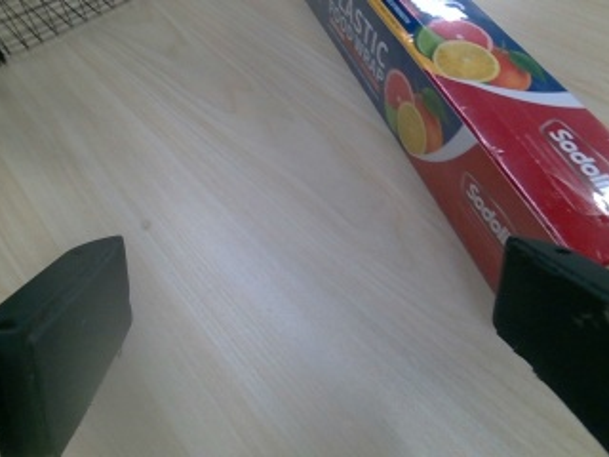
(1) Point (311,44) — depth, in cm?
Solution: 29.2cm
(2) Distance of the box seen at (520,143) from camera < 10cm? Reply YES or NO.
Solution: NO
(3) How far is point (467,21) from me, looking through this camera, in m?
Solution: 0.210m
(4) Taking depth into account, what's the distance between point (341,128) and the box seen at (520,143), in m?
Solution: 0.105m
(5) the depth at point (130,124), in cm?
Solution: 25.4cm
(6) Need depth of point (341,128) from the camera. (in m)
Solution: 0.249m
